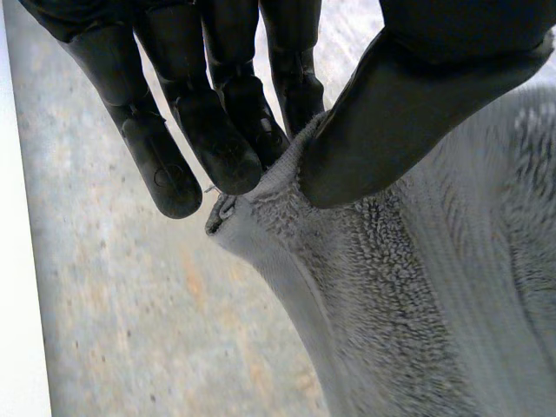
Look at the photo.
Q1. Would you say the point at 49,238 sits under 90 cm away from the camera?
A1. Yes

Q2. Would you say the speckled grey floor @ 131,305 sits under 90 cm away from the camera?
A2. Yes

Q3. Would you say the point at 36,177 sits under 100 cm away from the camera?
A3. Yes

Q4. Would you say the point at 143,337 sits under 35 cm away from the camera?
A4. No

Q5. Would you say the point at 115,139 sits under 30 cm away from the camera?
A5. No

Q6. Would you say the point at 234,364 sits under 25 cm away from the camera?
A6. No

